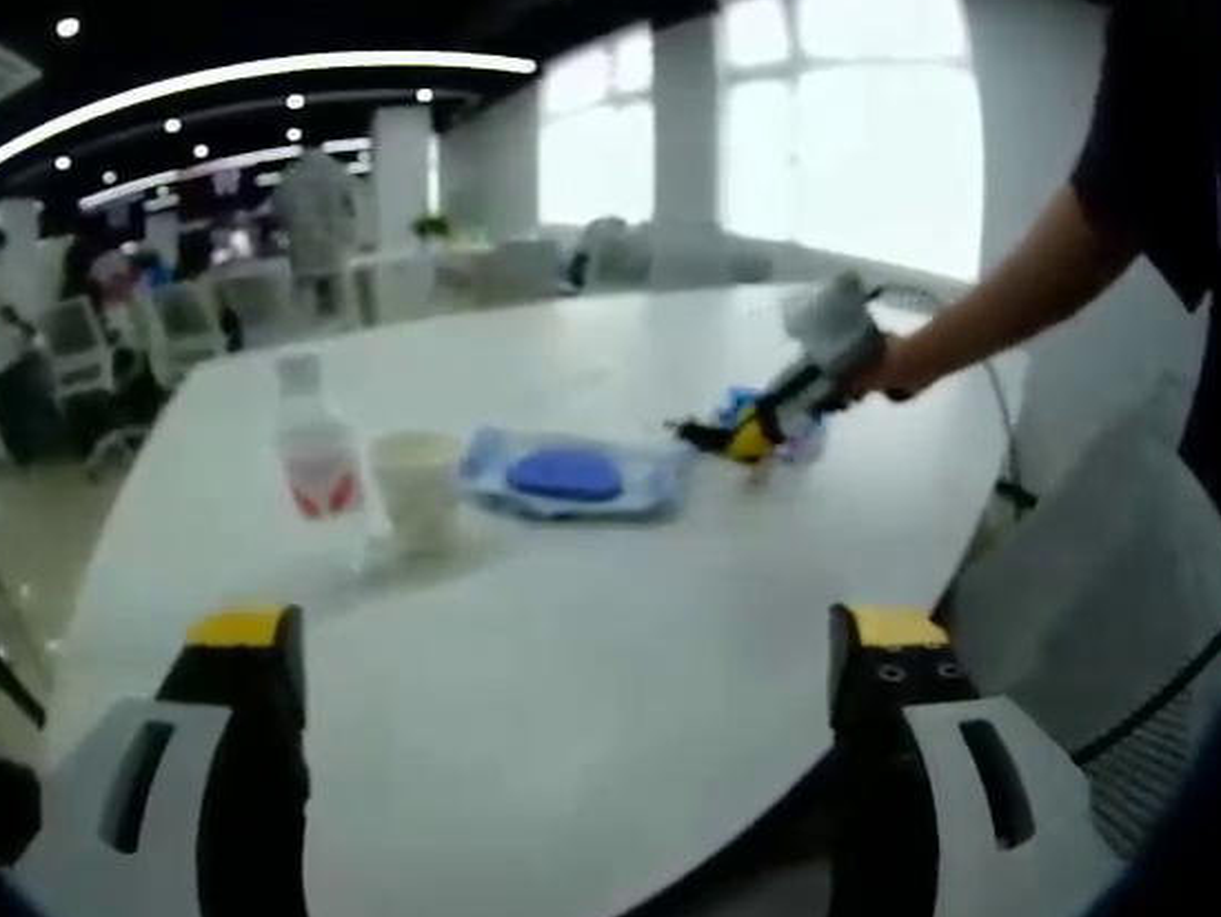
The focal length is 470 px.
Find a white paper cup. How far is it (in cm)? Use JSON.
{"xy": [416, 460], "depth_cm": 33.5}
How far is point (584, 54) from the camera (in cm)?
346.3
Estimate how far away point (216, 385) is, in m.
0.735
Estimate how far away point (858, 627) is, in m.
0.084
